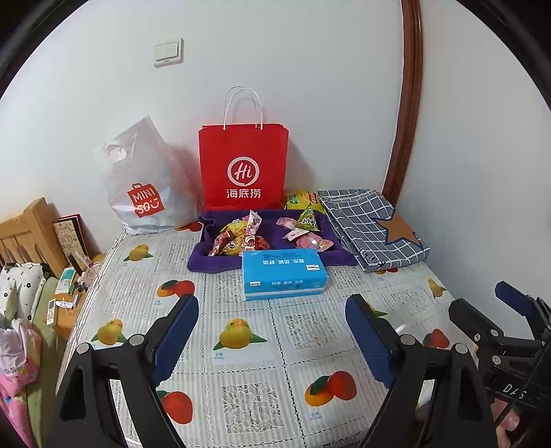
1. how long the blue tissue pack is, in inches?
6.0 inches
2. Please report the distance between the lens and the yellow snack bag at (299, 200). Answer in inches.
25.6 inches
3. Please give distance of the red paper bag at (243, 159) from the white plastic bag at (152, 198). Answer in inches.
10.4 inches
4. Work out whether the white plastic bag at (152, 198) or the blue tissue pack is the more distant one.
The white plastic bag
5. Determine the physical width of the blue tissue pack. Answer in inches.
3.6 inches
